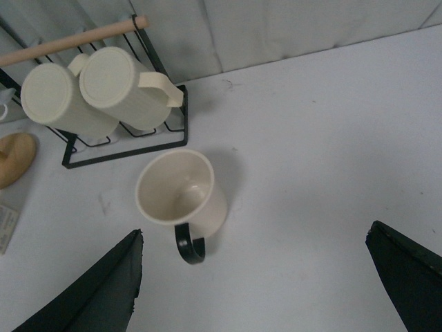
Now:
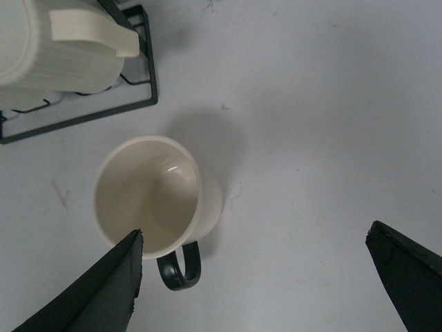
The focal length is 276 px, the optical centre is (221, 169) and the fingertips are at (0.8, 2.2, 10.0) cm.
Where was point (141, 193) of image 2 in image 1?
[167, 200]
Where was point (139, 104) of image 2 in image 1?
[174, 144]
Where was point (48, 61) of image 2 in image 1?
[132, 97]
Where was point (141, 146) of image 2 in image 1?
[176, 157]
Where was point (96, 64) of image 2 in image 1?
[154, 107]
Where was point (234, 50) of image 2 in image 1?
[244, 114]
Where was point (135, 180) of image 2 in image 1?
[165, 188]
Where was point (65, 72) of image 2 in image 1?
[137, 107]
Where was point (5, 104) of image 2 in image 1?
[87, 133]
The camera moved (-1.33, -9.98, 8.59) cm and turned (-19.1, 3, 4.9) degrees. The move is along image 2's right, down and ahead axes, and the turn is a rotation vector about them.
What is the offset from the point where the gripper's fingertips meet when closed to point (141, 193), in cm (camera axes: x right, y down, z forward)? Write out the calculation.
In image 1: (167, 200)
Lens distortion: small
With the camera's turn undone = (167, 200) rotated by (19.1, -3, -4.9) degrees = (150, 112)
Parallax in y = 112 - 193 = -81 px
Pixels from centre = 112 - 169 = -57 px
Depth = (focal length × move down - pixels from centre × move ahead) / parallax = (276 × (-9.98) - (-57) × 8.59) / (-81) = (-2754.48 - (-489.63)) / (-81) = -2264.85 / (-81) = 28.0 cm
Right of the camera = (x - centre x) × depth / focal length = (141 - 221) × 28.0 / 276 = -8.1 cm
Down from the camera = (y - centre y) × depth / focal length = (193 - 169) × 28.0 / 276 = 2.4 cm
Offset = (right, down, depth) - fingertips = (-8.1, 2.4, 28.0) - (0.8, 2.2, 10.0) = (-8.9, 0.2, 18.0) cm
Would the fingertips close on that exact spot? no
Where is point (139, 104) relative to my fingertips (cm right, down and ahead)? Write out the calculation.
In image 1: (174, 144)
Lens distortion: small
With the camera's turn undone = (174, 144) rotated by (19.1, -3, -4.9) degrees = (148, 49)
Parallax in y = 49 - 104 = -55 px
Pixels from centre = 49 - 169 = -120 px
Depth = (focal length × move down - pixels from centre × move ahead) / parallax = (276 × (-9.98) - (-120) × 8.59) / (-55) = (-2754.48 - (-1030.8)) / (-55) = -1723.68 / (-55) = 31.3 cm
Right of the camera = (x - centre x) × depth / focal length = (139 - 221) × 31.3 / 276 = -9.3 cm
Down from the camera = (y - centre y) × depth / focal length = (104 - 169) × 31.3 / 276 = -7.4 cm
Offset = (right, down, depth) - fingertips = (-9.3, -7.4, 31.3) - (0.8, 2.2, 10.0) = (-10.1, -9.6, 21.3) cm
Would the fingertips close on that exact spot? no
